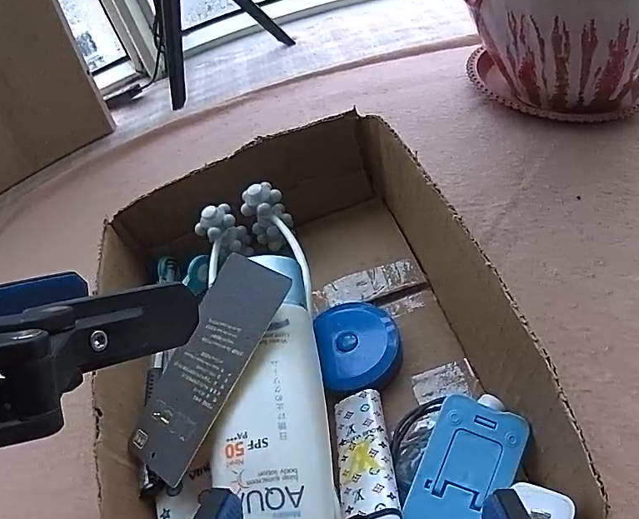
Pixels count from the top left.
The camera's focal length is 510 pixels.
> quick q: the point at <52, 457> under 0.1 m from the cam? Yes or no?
no
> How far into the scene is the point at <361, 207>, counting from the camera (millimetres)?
around 311 mm
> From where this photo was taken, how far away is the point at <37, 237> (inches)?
around 16 in
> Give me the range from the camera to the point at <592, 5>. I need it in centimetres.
around 25 cm
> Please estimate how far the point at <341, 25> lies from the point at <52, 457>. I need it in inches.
around 20 in
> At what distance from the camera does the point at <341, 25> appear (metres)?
around 0.54 m
